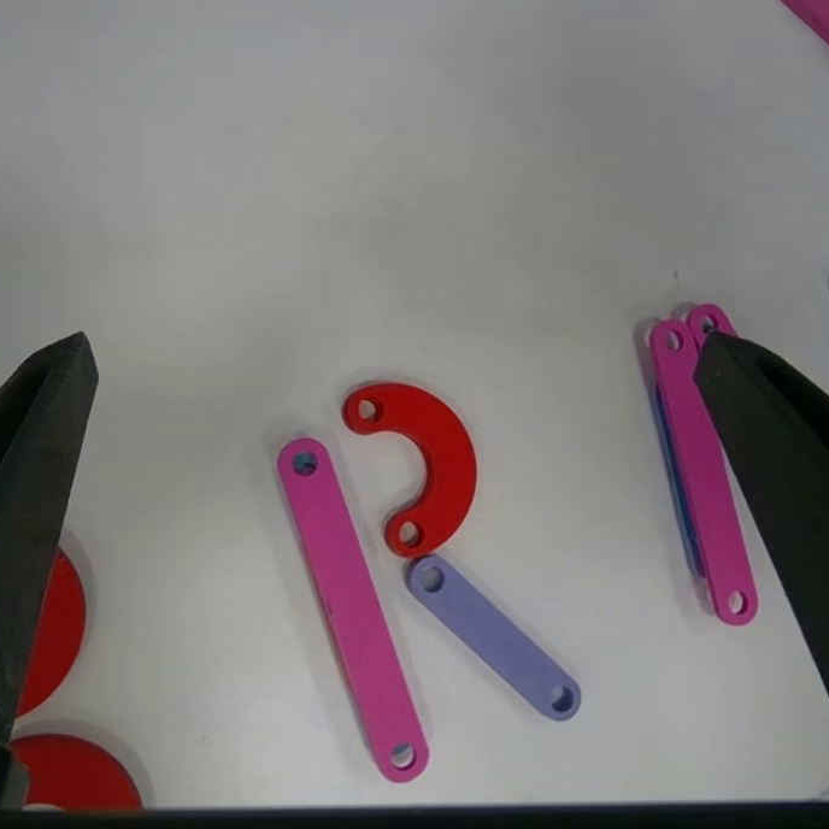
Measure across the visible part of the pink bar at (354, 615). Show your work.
Real span ~ 13.2 cm
Opposite edges: (296, 439), (409, 780)
Span in pixels = sqrt((409 - 296)**2 + (780 - 439)**2) = 359 px
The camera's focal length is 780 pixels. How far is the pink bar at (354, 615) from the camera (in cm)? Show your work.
Depth = focal length * real span / span in pixels = 780 * 13.2 / 359 = 28.7 cm
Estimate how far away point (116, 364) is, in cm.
29.2
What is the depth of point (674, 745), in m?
0.316
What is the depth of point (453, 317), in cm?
32.3
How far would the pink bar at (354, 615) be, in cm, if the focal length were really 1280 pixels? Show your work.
Depth = focal length * real span / span in pixels = 1280 * 13.2 / 359 = 47.1 cm
